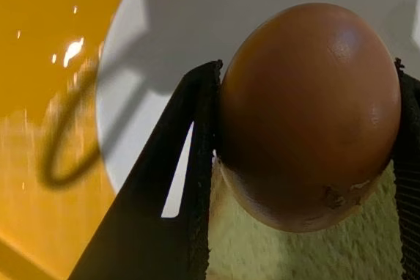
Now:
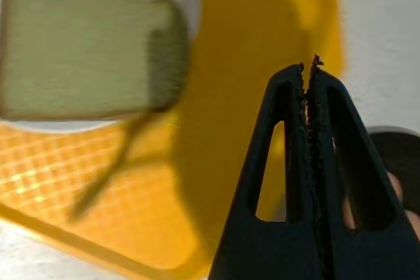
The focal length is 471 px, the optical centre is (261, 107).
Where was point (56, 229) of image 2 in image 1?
out of view
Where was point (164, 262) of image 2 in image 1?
out of view
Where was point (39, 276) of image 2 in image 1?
out of view
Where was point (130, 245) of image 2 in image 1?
out of view
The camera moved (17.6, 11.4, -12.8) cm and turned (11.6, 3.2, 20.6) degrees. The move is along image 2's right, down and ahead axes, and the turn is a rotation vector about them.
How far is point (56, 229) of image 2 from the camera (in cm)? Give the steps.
Same point in image 1: out of view, so can't triangulate
Depth ~ 35.9 cm
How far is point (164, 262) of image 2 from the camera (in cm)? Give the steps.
Same point in image 1: out of view, so can't triangulate
Depth ~ 39.0 cm
